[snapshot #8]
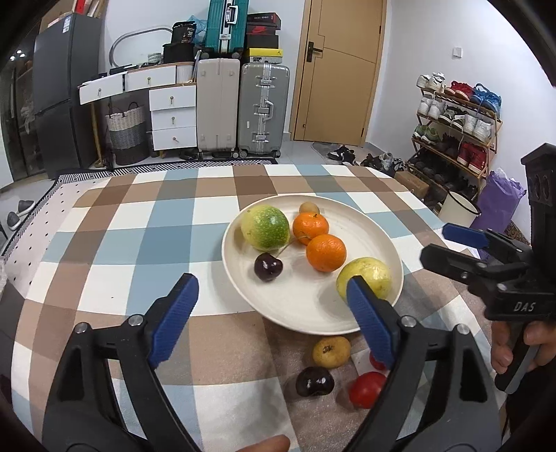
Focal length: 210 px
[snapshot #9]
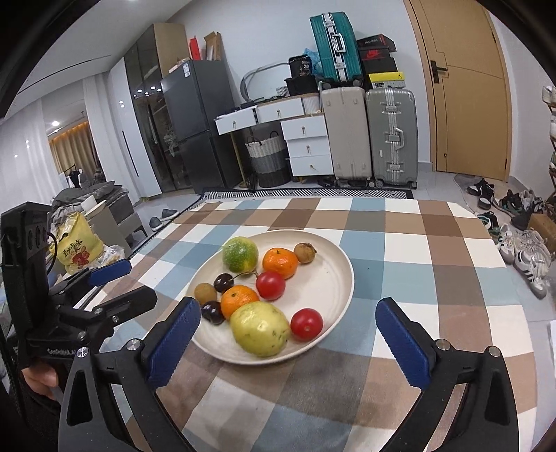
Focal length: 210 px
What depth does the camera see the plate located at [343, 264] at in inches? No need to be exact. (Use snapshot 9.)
9 inches
